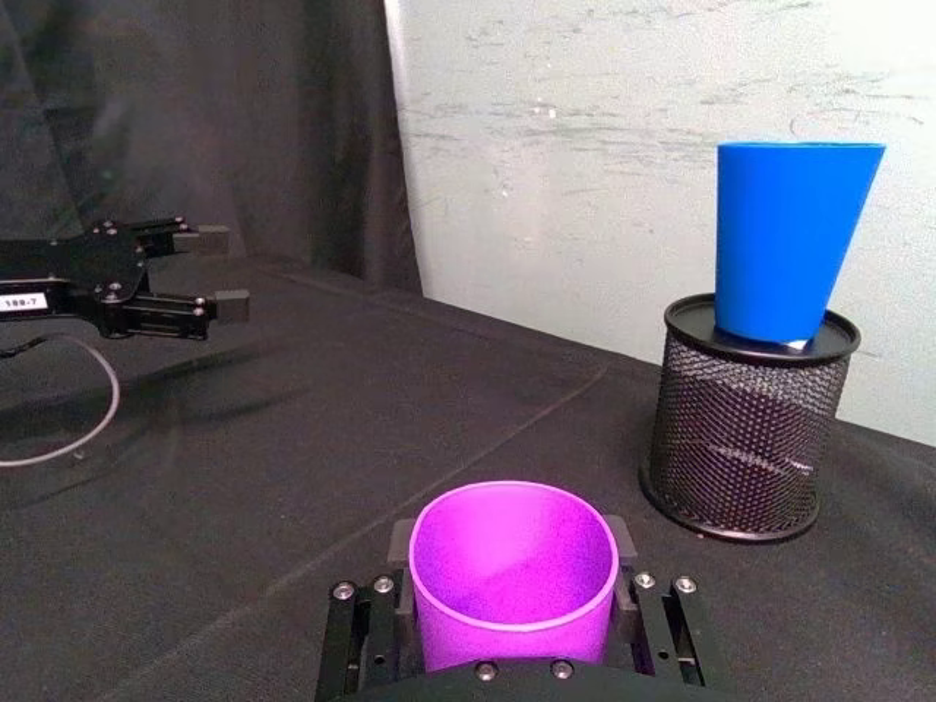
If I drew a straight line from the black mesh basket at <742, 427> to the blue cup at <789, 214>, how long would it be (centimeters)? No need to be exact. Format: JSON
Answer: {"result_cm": 9}
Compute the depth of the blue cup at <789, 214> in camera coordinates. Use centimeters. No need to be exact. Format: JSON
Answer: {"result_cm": 23}
